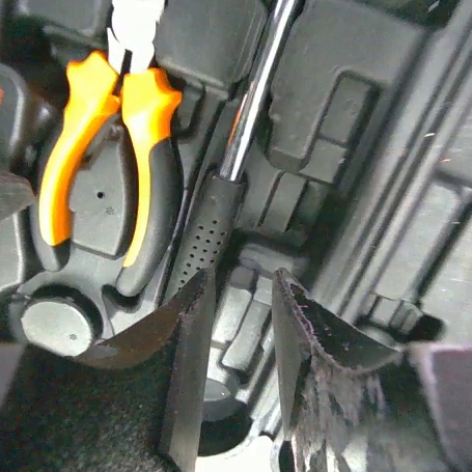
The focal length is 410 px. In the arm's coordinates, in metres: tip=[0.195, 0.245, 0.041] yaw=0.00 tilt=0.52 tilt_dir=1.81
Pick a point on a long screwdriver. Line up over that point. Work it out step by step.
Long screwdriver: at (210, 227)
Spot straight below the gripper: (248, 258)
Gap right in the picture ≈ -0.016 m
Gap up in the picture ≈ 0.013 m
Picture right, in the arm's axes = (cos(yaw), sin(yaw)) = (cos(0.00), sin(0.00)) = (1.000, 0.000)
Picture up, in the arm's axes = (-sin(yaw), cos(yaw)) = (0.000, 1.000)
Move = gap right · picture right + gap up · picture up = -0.016 · (1.000, 0.000) + 0.013 · (0.000, 1.000) = (-0.016, 0.013) m
New position = tip + move = (0.195, 0.245) + (-0.016, 0.013) = (0.179, 0.258) m
Length of the move = √((-0.016)² + 0.013²) = 0.021 m
Lined up already (within 0.02 m)? 0.021 ≥ 0.02, so no
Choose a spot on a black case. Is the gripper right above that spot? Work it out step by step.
Black case: at (410, 166)
Spot straight below the gripper: (248, 258)
Gap right in the picture ≈ 0.056 m
Gap up in the picture ≈ 0.041 m
Picture right, in the arm's axes = (cos(yaw), sin(yaw)) = (cos(0.00), sin(0.00)) = (1.000, 0.000)
Picture up, in the arm's axes = (-sin(yaw), cos(yaw)) = (0.000, 1.000)
Move = gap right · picture right + gap up · picture up = 0.056 · (1.000, 0.000) + 0.041 · (0.000, 1.000) = (0.056, 0.041) m
New position = tip + move = (0.195, 0.245) + (0.056, 0.041) = (0.251, 0.286) m
Length of the move = √(0.056² + 0.041²) = 0.069 m
Lined up (within 0.02 m)? 0.069 ≥ 0.02, so no
